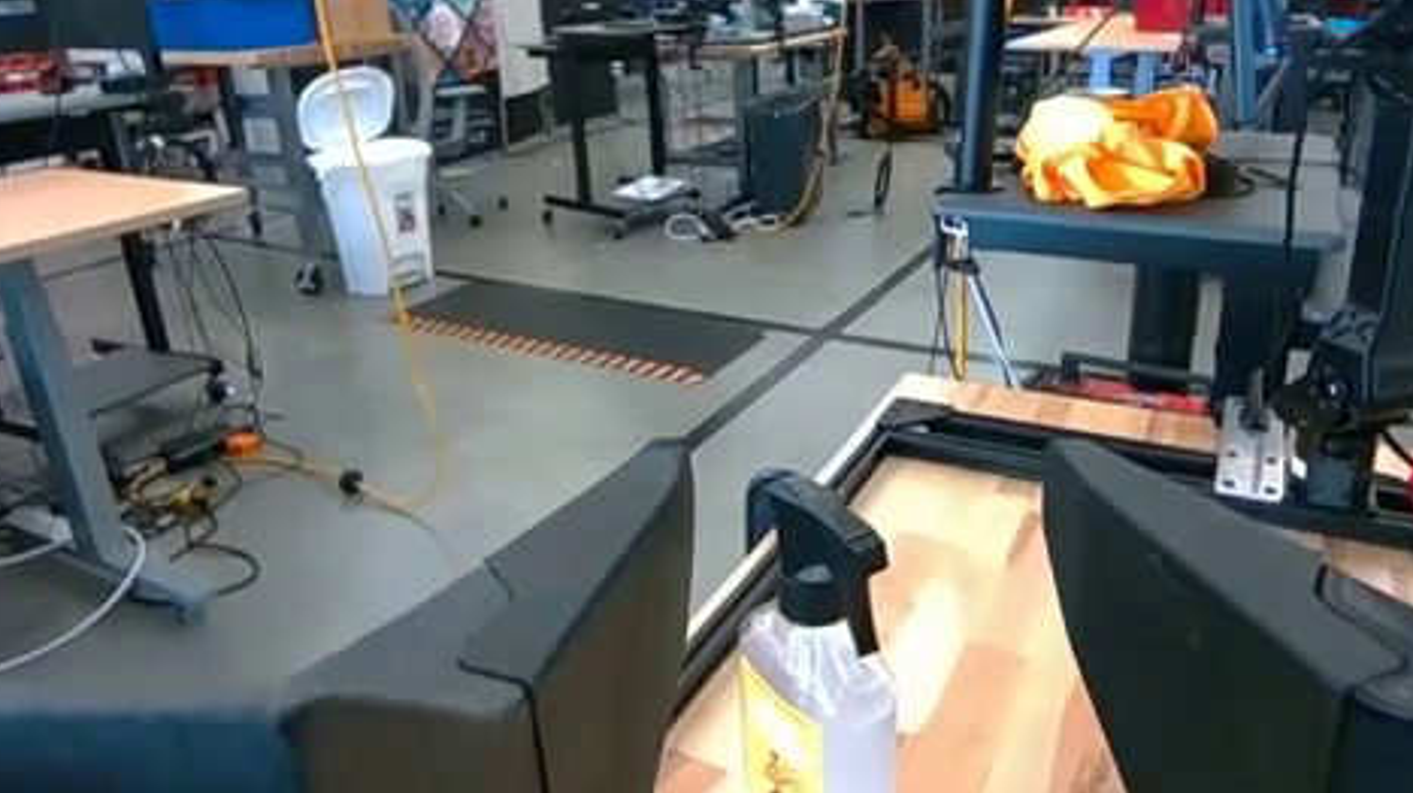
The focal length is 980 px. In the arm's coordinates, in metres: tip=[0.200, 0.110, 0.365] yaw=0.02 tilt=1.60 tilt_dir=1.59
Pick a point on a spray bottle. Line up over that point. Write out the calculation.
Spray bottle: at (815, 691)
Where the gripper would land: below the image
Offset right in the image ≈ -0.009 m
Offset up in the image ≈ 0.254 m
Image right, in the arm's axes = (cos(yaw), sin(yaw)) = (cos(0.02), sin(0.02)) = (1.000, 0.020)
Image up, in the arm's axes = (-sin(yaw), cos(yaw)) = (-0.020, 1.000)
Move = offset right × image right + offset up × image up = -0.009 × (1.000, 0.020) + 0.254 × (-0.020, 1.000) = (-0.014, 0.254) m
Goal = tip + move = (0.200, 0.110) + (-0.014, 0.254) = (0.186, 0.364) m
Distance to move = √((-0.014)² + 0.254²) = 0.254 m
Lined up to begin with (within 0.02 m)? 0.254 ≥ 0.02, so no
